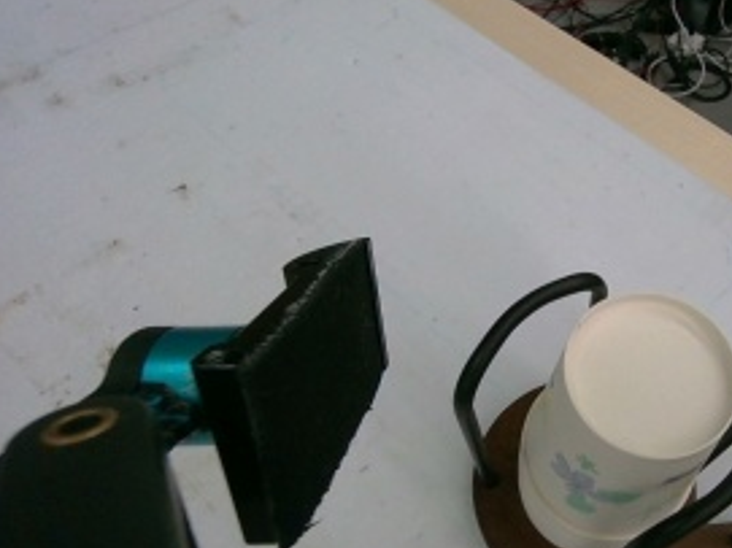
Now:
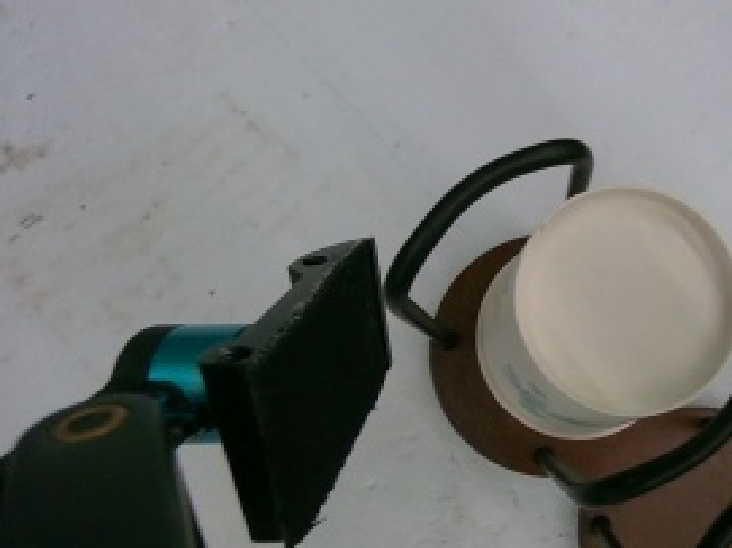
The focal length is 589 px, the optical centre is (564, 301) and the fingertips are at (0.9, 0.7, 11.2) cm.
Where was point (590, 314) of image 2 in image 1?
[622, 388]
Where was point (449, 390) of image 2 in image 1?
[493, 526]
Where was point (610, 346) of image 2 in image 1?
[641, 411]
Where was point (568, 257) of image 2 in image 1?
[599, 347]
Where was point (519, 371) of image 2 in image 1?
[570, 448]
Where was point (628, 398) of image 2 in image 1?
[661, 449]
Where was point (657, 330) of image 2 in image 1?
[677, 398]
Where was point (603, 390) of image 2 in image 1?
[641, 445]
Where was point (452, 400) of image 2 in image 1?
[496, 536]
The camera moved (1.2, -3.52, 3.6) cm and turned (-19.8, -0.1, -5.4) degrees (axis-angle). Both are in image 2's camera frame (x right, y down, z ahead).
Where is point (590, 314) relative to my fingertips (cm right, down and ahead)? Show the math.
Match in image 1: (622, 388)
Lens distortion: small
Corrected for the turn = (622, 388) rotated by (19.8, 0.1, 5.4) degrees = (625, 188)
Shift in y = 188 − 314 = -126 px
Pixels from centre = 188 − 301 = -113 px
Depth = (focal length × move down − pixels from centre × move ahead) / shift = (589 × (-3.52) − (-113) × 3.6) / (-126) = (-2073.28 − (-406.8)) / (-126) = -1666.48 / (-126) = 13.2 cm
Right of the camera = (x − centre x) × depth / focal length = (590 − 564) × 13.2 / 589 = 0.6 cm
Down from the camera = (y − centre y) × depth / focal length = (314 − 301) × 13.2 / 589 = 0.3 cm
Offset = (right, down, depth) − fingertips = (0.6, 0.3, 13.2) − (0.9, 0.7, 11.2) = (-0.3, -0.4, 2.0) cm
Is that point where the fingertips would close? no
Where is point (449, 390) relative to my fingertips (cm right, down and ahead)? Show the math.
Match in image 1: (493, 526)
Lens distortion: small
Corrected for the turn = (493, 526) rotated by (19.8, 0.1, 5.4) degrees = (488, 306)
Shift in y = 306 − 390 = -84 px
Pixels from centre = 306 − 301 = 5 px
Depth = (focal length × move down − pixels from centre × move ahead) / shift = (589 × (-3.52) − 5 × 3.6) / (-84) = (-2073.28 − 18) / (-84) = -2091.28 / (-84) = 24.9 cm
Right of the camera = (x − centre x) × depth / focal length = (449 − 564) × 24.9 / 589 = -4.9 cm
Down from the camera = (y − centre y) × depth / focal length = (390 − 301) × 24.9 / 589 = 3.8 cm
Offset = (right, down, depth) − fingertips = (-4.9, 3.8, 24.9) − (0.9, 0.7, 11.2) = (-5.8, 3.1, 13.7) cm
Is that point where the fingertips would close? no
